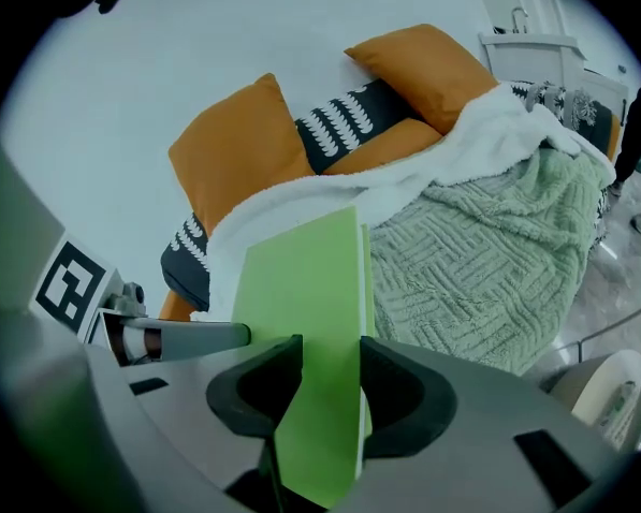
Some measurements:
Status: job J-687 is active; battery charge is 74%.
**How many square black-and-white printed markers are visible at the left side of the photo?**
One marker

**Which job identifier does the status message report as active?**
The active job identifier is J-687.

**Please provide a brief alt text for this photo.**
A wide-angle wrist-camera view shows a gripper in front of a couch with orange cushions and a textured green blanket.

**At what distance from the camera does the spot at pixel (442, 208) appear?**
25 cm

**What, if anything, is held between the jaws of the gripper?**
The gripper is holding a flat, light green object that resembles a book.

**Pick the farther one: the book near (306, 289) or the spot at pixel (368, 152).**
the spot at pixel (368, 152)

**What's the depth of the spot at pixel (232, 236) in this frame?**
32 cm

